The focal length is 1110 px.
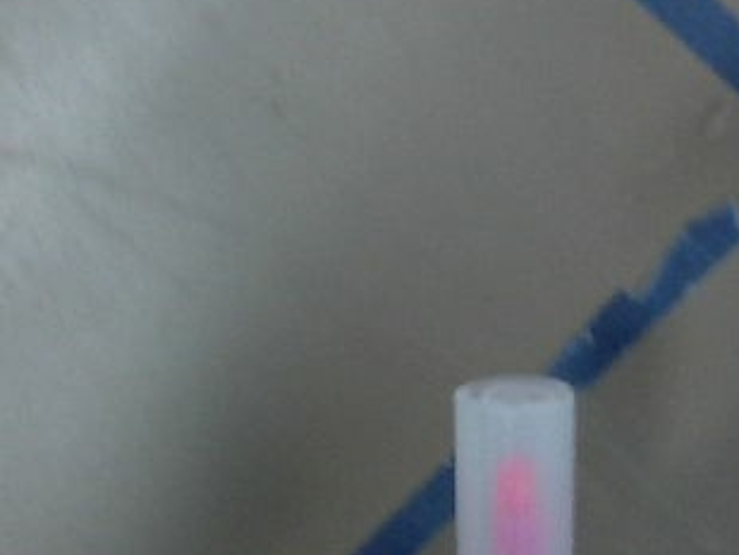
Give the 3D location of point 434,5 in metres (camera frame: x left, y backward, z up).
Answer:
(-0.012, -0.211, 0.051)

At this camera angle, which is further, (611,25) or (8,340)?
(8,340)

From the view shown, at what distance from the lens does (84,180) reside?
225mm

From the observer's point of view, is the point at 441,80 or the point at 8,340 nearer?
the point at 441,80

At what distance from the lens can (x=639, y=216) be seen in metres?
0.214

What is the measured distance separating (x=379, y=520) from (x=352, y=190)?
7.0cm

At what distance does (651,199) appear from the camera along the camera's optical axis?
0.213 m

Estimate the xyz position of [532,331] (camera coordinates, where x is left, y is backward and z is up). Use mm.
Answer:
(-33, -221, -11)

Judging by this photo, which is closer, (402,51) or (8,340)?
(402,51)

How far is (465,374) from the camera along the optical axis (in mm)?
224

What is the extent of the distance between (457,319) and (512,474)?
0.268ft

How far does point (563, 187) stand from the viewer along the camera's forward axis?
0.704ft

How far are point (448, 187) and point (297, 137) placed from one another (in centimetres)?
3.1

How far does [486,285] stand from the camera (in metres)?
0.220

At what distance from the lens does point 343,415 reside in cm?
22.9

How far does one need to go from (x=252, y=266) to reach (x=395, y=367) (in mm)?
35

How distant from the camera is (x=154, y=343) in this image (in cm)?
23.0

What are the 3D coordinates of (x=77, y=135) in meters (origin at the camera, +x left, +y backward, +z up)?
(0.058, -0.224, 0.028)

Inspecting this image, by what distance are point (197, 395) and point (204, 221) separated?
37 millimetres

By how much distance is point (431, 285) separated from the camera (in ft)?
0.727
